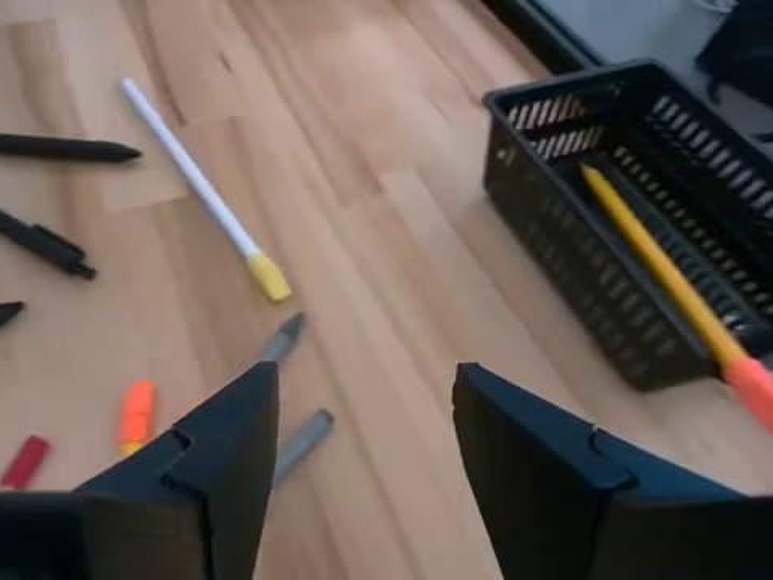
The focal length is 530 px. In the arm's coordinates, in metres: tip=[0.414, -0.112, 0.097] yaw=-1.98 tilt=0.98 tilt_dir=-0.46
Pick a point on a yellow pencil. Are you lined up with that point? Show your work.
Yellow pencil: at (664, 265)
Spot straight below the gripper: (333, 504)
Error right in the image: about 0.131 m
Error up in the image: about 0.084 m
Image right, in the arm's axes = (cos(yaw), sin(yaw)) = (cos(-1.98), sin(-1.98)) = (-0.398, -0.917)
Image up, in the arm's axes = (-sin(yaw), cos(yaw)) = (0.917, -0.398)
Move = error right * image right + error up * image up = 0.131 * (-0.398, -0.917) + 0.084 * (0.917, -0.398) = (0.025, -0.154) m
Target = tip + move = (0.414, -0.112) + (0.025, -0.154) = (0.439, -0.266) m
Length of the move = sqrt(0.025^2 + (-0.154)^2) = 0.156 m
Lined up (within 0.02 m)? 0.156 >= 0.02, so no
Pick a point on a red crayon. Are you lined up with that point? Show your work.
Red crayon: at (21, 461)
Spot straight below the gripper: (333, 504)
Error right in the image: about -0.113 m
Error up in the image: about 0.011 m
Image right, in the arm's axes = (cos(yaw), sin(yaw)) = (cos(-1.98), sin(-1.98)) = (-0.398, -0.917)
Image up, in the arm's axes = (-sin(yaw), cos(yaw)) = (0.917, -0.398)
Move = error right * image right + error up * image up = -0.113 * (-0.398, -0.917) + 0.011 * (0.917, -0.398) = (0.055, 0.099) m
Target = tip + move = (0.414, -0.112) + (0.055, 0.099) = (0.469, -0.013) m
Length of the move = sqrt(0.055^2 + 0.099^2) = 0.113 m
Lined up (within 0.02 m)? 0.113 >= 0.02, so no
